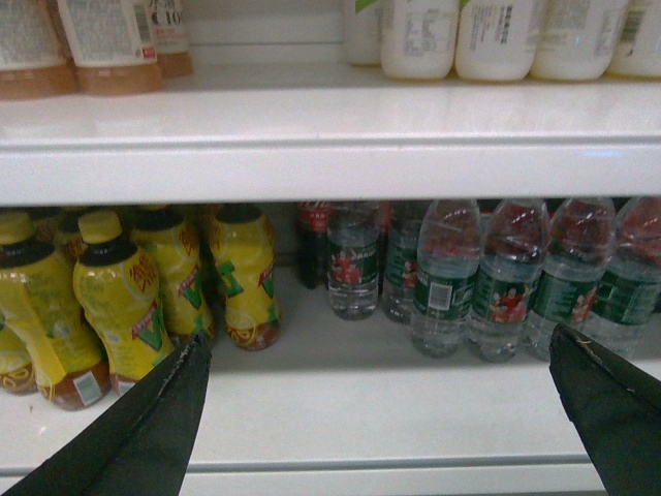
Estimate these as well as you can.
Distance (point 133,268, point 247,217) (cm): 12
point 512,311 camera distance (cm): 43
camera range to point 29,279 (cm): 34
